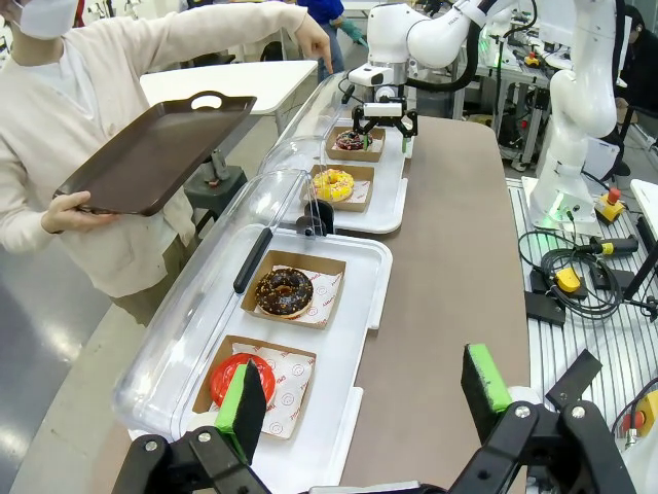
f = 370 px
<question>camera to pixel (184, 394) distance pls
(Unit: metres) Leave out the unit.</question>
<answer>0.330</answer>
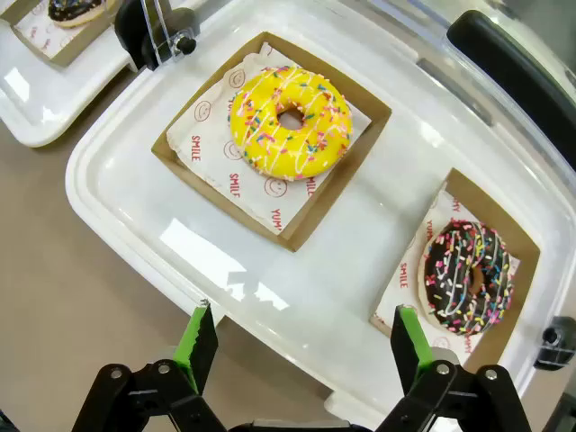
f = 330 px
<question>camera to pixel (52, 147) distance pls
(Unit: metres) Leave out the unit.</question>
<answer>0.244</answer>
